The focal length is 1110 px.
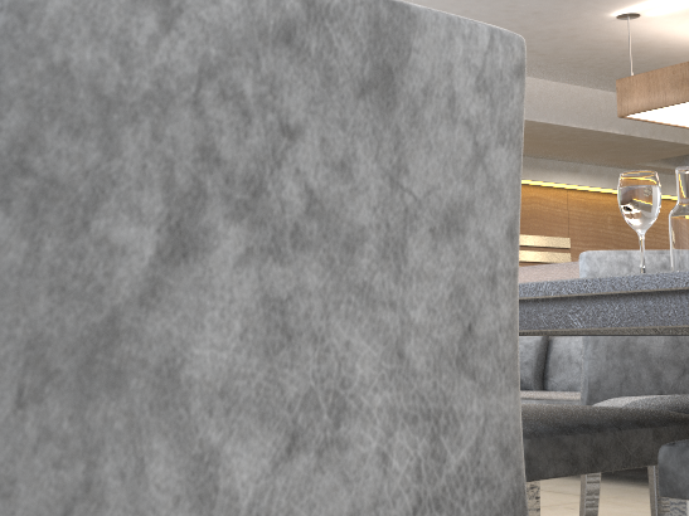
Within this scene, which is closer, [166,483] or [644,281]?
[166,483]

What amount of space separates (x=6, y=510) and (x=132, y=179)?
0.53ft

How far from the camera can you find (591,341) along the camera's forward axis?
232 cm

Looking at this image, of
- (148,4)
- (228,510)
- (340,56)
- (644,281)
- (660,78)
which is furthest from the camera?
(660,78)

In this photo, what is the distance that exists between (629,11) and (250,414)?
20.8ft

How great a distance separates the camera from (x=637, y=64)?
304 inches

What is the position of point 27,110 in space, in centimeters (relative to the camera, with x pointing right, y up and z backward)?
(-14, 7, -50)

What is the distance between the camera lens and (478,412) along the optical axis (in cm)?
70

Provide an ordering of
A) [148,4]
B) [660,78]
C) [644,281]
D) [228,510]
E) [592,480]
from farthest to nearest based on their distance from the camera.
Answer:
[660,78] > [592,480] > [644,281] > [228,510] > [148,4]

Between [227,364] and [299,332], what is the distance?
0.16 ft

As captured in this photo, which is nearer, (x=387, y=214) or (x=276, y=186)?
(x=276, y=186)

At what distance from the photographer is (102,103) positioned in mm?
523

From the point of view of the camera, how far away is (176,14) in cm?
55

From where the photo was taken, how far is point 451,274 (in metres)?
0.69

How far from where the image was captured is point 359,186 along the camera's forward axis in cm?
63

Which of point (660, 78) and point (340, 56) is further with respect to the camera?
point (660, 78)

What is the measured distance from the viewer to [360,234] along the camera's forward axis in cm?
64

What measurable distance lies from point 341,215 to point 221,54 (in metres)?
0.12

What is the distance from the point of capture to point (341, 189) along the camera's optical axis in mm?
626

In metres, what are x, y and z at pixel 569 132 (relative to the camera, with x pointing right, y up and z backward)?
(1.71, 0.95, -8.47)

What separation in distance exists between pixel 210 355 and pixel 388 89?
19 centimetres

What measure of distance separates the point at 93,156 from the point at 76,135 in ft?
0.04

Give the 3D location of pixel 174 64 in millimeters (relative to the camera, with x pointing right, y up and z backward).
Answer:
(-85, 96, -548)
